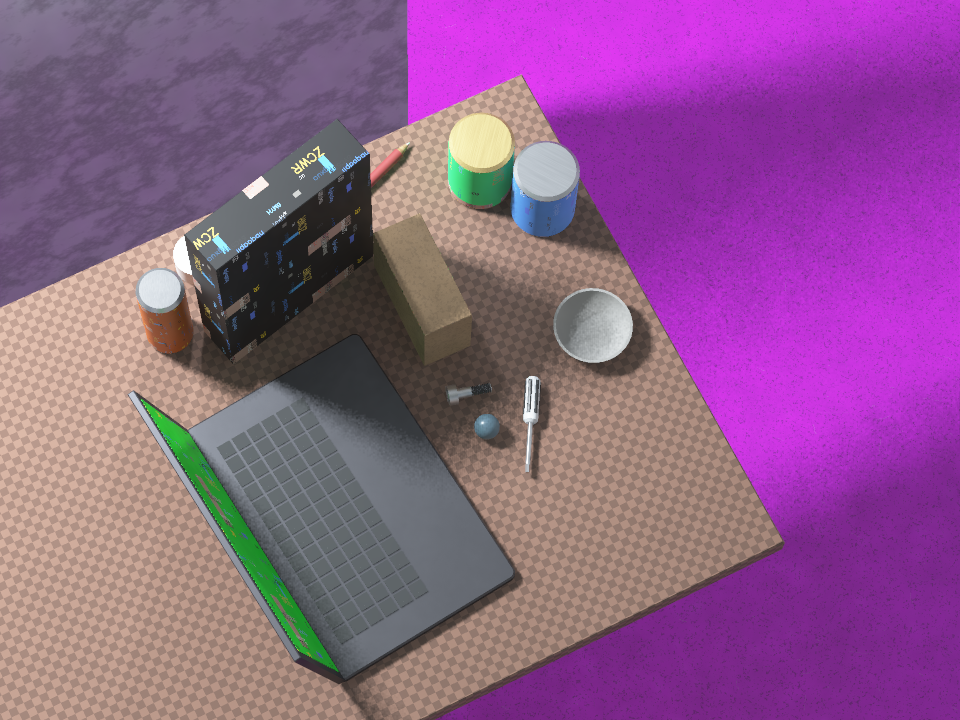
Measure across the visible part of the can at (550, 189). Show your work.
Physical span ≈ 7.2 cm
Edges: (512, 186), (576, 191)
Apparent span = √((576 − 512)² + (191 − 186)²) = 64 px
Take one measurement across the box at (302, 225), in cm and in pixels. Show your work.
Physical span ≈ 24.5 cm
Edges: (199, 307), (370, 173)
Apparent span = √((370 − 199)² + (307 − 173)²) = 217 px
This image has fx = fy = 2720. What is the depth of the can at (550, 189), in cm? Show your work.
Depth = focal length × physical span ÷ apparent span = 2720 × 7.2 ÷ 64 = 306.0 cm
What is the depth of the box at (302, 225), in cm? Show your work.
Depth = focal length × physical span ÷ apparent span = 2720 × 24.5 ÷ 217 = 307.1 cm
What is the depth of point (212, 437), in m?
3.013
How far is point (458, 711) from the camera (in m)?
3.787
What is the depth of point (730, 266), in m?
4.026
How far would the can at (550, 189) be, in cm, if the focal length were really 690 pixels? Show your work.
Depth = focal length × physical span ÷ apparent span = 690 × 7.2 ÷ 64 = 77.6 cm
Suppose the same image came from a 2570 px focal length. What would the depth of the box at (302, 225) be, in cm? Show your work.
Depth = focal length × physical span ÷ apparent span = 2570 × 24.5 ÷ 217 = 290.2 cm
